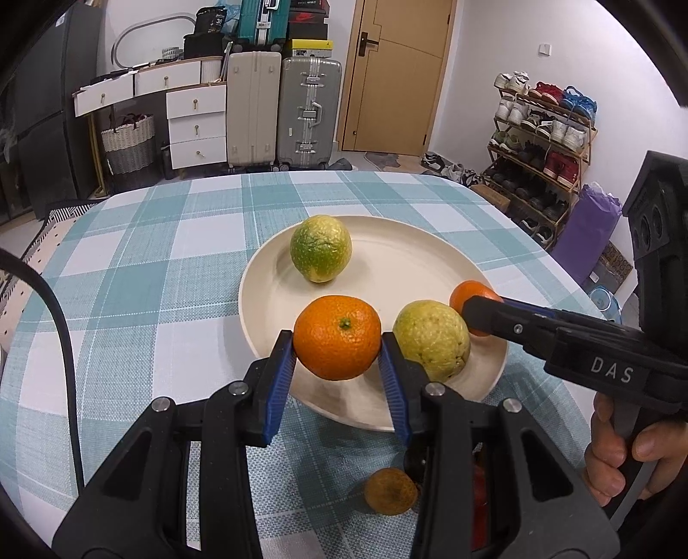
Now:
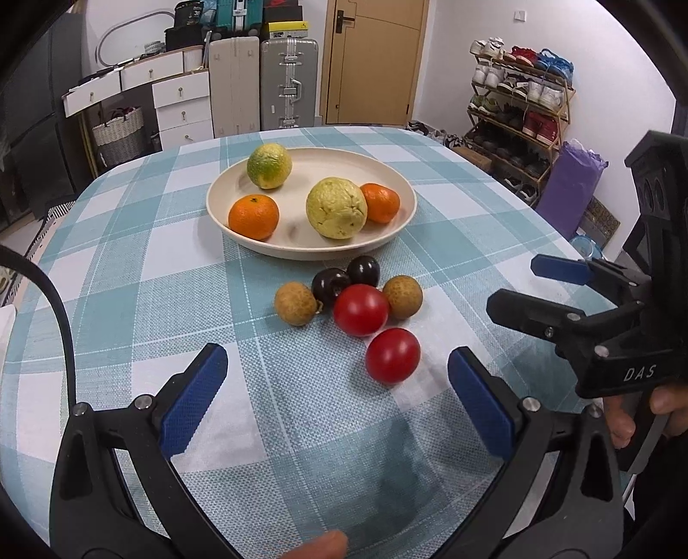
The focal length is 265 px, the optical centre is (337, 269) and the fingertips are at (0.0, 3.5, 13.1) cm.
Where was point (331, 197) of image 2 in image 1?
[436, 344]
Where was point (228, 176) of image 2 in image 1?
[264, 255]
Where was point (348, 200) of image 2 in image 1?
[455, 350]
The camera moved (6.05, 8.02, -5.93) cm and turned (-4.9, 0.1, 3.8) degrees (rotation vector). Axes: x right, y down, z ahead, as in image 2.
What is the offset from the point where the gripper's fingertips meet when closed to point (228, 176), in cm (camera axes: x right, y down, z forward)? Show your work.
In image 1: (264, 255)
Lens distortion: too large to triangulate
Depth ≈ 26.1 cm
Right of the camera ≈ -12.0 cm
Down from the camera ≈ -10.3 cm
Offset = (right, down, depth) − fingertips = (-12.0, -10.3, 26.1) − (0.0, 3.5, 13.1) = (-12.0, -13.8, 13.0) cm
Would closing now pinch that exact spot? no
